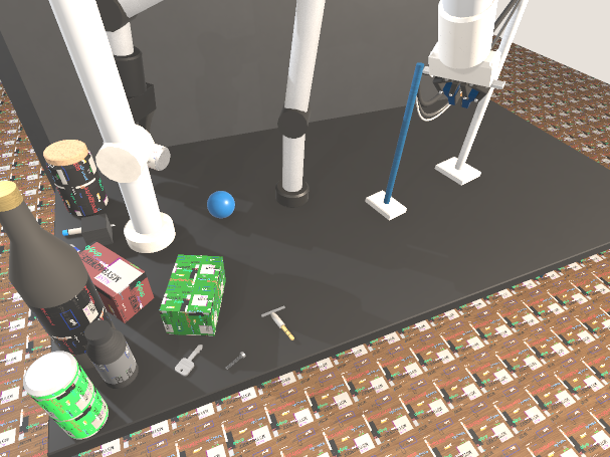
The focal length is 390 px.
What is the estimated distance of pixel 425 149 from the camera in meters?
1.08

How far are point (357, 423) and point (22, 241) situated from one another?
4.405 feet

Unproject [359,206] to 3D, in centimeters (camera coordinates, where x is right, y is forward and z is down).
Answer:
(12.2, 88.1, -4.9)

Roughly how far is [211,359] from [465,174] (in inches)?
28.90

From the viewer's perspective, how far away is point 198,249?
75.9cm

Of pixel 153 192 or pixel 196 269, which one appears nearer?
pixel 196 269

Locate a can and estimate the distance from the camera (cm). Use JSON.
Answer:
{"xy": [66, 394], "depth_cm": 43.2}

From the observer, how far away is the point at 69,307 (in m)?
0.49

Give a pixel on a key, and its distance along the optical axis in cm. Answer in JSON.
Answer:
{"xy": [187, 363], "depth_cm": 58.4}

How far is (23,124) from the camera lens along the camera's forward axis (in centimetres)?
200.8

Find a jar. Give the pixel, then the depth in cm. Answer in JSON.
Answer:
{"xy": [75, 177], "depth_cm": 74.4}

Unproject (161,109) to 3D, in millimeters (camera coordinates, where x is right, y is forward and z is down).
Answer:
(-385, 1047, -318)

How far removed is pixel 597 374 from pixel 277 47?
70.60 inches

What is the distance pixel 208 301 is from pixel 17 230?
263mm

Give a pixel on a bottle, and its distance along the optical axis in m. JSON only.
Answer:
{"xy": [47, 273], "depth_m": 0.448}

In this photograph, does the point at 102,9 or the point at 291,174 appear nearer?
the point at 102,9

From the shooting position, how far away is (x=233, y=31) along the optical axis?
99.5cm

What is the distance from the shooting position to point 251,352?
1.991ft

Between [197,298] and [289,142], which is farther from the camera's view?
[289,142]

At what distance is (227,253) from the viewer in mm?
755

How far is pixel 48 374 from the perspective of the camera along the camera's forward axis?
428 mm
